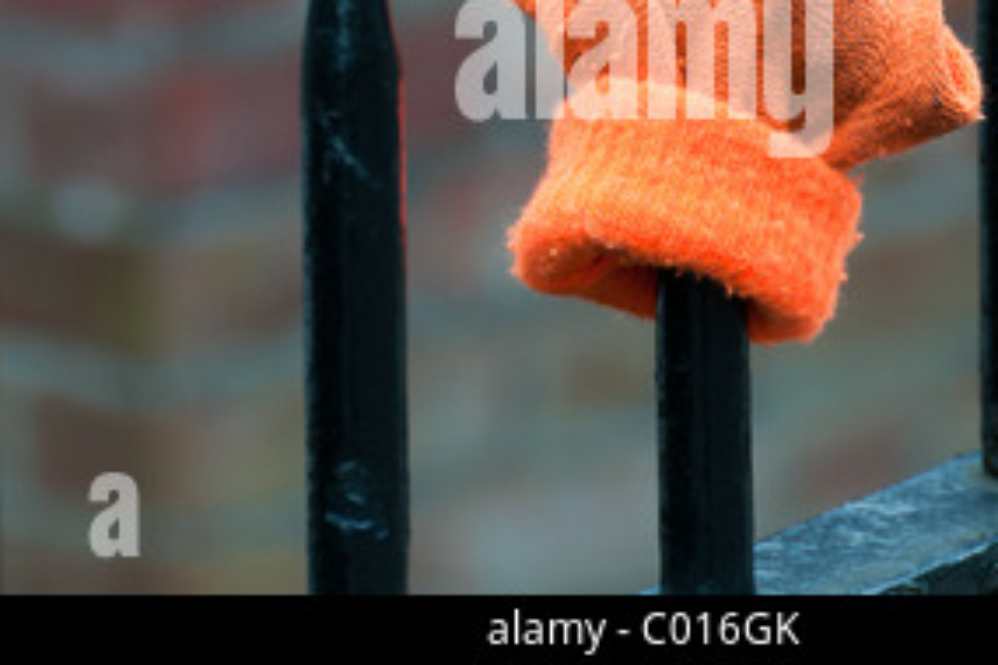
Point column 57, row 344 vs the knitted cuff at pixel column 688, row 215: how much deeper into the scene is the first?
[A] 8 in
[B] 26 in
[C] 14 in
B
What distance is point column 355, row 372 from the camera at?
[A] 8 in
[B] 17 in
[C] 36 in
C
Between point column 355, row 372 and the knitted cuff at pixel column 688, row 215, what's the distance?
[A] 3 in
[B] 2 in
A
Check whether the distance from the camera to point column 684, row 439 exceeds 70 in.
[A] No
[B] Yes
A
